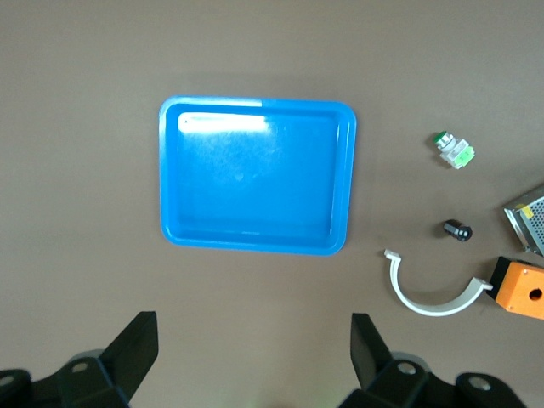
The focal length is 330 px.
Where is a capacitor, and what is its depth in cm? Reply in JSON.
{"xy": [454, 227], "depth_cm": 55.4}
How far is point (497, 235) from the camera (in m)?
0.589
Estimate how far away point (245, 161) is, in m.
0.590
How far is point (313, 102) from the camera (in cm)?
53.8
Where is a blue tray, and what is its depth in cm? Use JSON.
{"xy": [256, 170], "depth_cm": 59.2}
